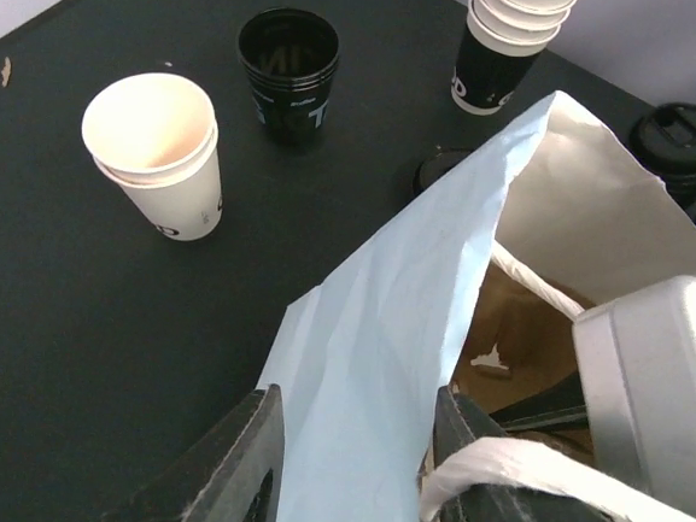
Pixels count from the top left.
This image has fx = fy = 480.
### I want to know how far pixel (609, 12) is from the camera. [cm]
54.5

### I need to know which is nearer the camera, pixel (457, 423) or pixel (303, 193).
pixel (457, 423)

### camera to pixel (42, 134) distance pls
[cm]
46.3

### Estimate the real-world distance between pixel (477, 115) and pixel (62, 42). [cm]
46.3

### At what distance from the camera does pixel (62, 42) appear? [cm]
51.5

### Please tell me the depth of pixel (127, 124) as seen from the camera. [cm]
34.0

